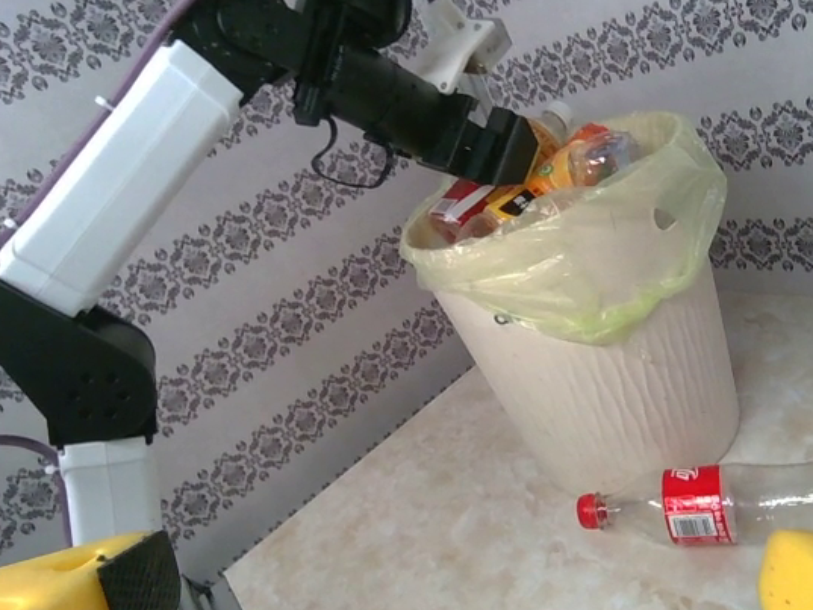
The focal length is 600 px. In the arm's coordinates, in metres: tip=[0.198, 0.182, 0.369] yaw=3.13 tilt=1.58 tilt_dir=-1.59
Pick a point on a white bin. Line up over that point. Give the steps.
White bin: at (604, 413)
Where the gripper would land: below the picture
Error right in the picture ≈ 0.028 m
Error up in the picture ≈ 0.359 m
Picture right, in the arm's axes = (cos(yaw), sin(yaw)) = (cos(3.13), sin(3.13)) = (-1.000, 0.012)
Picture up, in the arm's axes = (-sin(yaw), cos(yaw)) = (-0.012, -1.000)
Move = error right × picture right + error up × picture up = 0.028 × (-1.000, 0.012) + 0.359 × (-0.012, -1.000) = (-0.032, -0.359) m
Goal = tip + move = (0.198, 0.182) + (-0.032, -0.359) = (0.166, -0.177) m
Distance to move = √((-0.032)² + (-0.359)²) = 0.360 m
Lined up before the move (within 0.02 m)? 0.360 ≥ 0.02, so no
